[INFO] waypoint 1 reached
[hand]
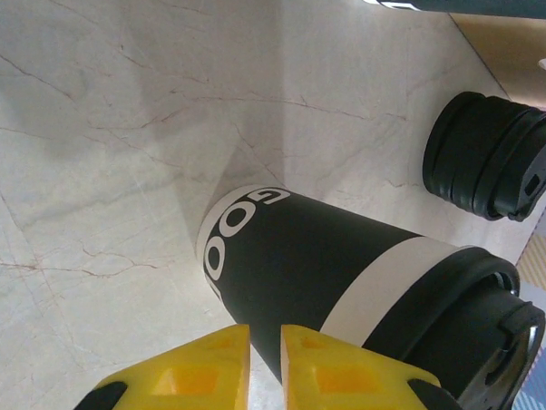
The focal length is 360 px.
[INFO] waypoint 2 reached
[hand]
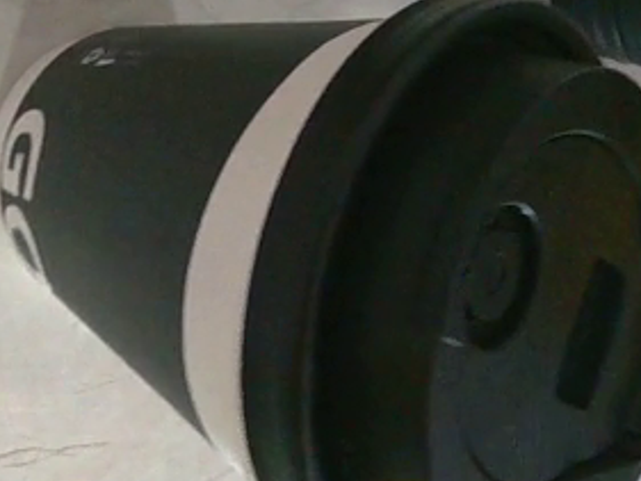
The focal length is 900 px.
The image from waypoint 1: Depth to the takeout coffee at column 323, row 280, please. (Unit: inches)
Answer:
approx. 4.5 in
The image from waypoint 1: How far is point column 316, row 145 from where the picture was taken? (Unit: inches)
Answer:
approx. 8.2 in
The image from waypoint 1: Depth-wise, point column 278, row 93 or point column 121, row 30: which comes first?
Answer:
point column 121, row 30
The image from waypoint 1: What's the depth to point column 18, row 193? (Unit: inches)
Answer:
approx. 4.9 in
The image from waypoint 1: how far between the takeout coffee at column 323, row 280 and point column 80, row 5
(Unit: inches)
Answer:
approx. 4.8 in
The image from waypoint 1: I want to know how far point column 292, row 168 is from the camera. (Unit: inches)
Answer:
approx. 8.0 in
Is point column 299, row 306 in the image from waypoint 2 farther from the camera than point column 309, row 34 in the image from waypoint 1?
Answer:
no
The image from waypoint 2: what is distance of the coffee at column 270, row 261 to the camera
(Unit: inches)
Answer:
approx. 4.3 in
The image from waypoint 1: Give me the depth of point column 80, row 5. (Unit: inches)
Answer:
approx. 4.6 in
